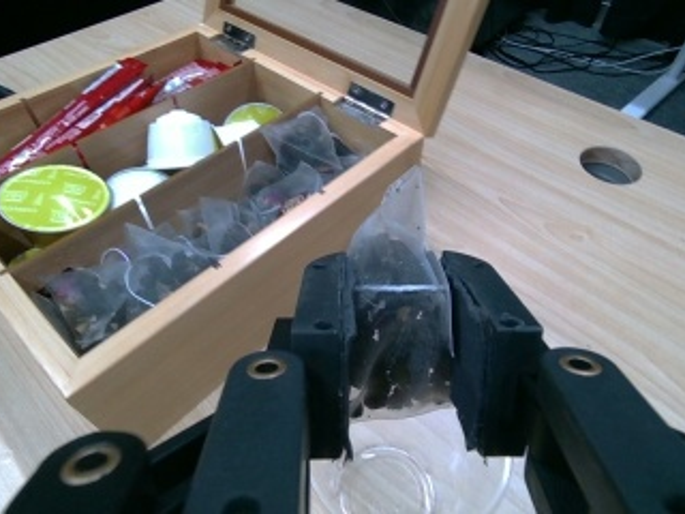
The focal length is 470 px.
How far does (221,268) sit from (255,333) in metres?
0.06

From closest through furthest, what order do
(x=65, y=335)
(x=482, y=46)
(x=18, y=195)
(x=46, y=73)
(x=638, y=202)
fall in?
(x=65, y=335) → (x=18, y=195) → (x=638, y=202) → (x=46, y=73) → (x=482, y=46)

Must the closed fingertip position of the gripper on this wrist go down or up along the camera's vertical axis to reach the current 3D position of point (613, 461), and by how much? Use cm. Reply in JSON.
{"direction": "down", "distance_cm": 1.6}

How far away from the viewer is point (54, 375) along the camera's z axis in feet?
0.60

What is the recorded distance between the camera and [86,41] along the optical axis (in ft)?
1.70

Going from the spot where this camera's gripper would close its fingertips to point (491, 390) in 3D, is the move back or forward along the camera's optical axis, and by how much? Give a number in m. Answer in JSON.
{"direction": "back", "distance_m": 0.035}

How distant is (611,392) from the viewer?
0.06m

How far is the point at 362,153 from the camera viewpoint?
309 millimetres

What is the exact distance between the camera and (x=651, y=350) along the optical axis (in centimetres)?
27.2

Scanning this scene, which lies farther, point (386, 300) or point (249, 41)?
point (249, 41)

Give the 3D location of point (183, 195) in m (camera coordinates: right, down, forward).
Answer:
(-0.091, -0.035, 0.268)

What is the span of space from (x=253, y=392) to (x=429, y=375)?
0.134 feet

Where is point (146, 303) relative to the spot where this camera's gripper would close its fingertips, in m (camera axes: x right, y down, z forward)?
(-0.101, 0.015, 0.102)

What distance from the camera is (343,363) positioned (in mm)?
75

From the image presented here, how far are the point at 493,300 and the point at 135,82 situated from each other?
32.5 centimetres

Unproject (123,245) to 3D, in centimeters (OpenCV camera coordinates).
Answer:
(-11.8, -0.6, 25.4)

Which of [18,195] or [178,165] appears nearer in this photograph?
[18,195]

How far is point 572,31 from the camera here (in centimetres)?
194.5

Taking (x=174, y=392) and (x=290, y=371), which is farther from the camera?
(x=174, y=392)

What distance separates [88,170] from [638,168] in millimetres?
418

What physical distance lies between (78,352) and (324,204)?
134 millimetres

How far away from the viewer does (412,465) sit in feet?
0.76

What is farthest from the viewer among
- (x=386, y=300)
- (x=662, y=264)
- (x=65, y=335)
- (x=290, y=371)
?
(x=662, y=264)

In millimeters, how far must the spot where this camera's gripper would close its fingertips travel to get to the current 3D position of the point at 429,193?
259

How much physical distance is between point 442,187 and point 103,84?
0.838ft

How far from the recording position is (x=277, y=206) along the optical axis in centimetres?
27.9

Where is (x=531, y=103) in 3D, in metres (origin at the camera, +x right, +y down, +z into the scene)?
(0.182, -0.147, 0.440)
